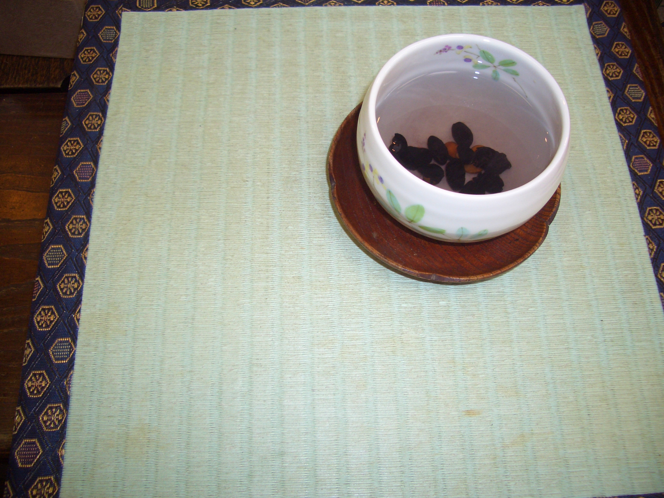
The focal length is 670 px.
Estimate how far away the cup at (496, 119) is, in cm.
32.7
